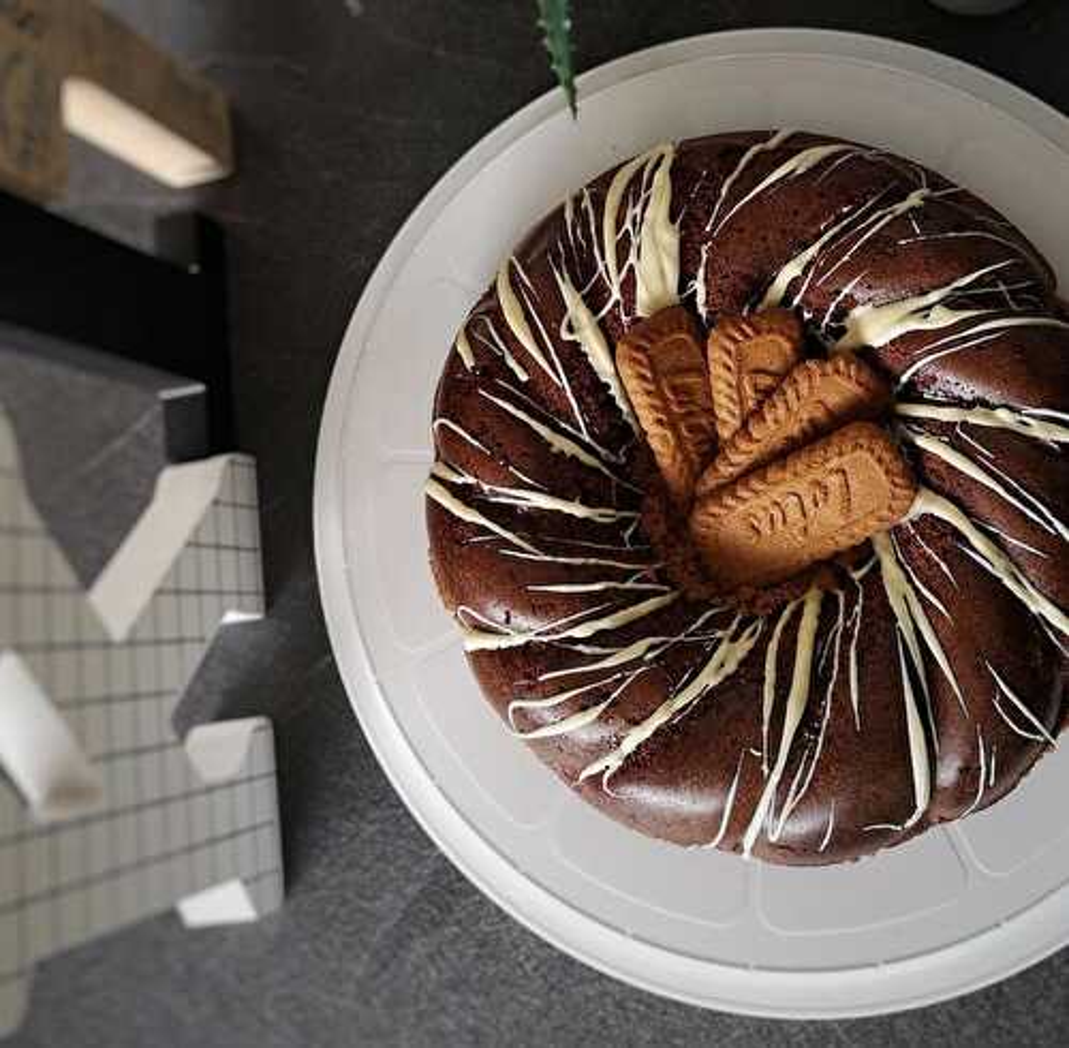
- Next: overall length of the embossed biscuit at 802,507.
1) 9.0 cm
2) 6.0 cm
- 2
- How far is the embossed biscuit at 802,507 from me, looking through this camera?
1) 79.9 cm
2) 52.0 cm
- 2
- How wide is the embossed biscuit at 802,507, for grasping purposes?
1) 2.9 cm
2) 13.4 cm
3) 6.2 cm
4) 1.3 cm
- 1
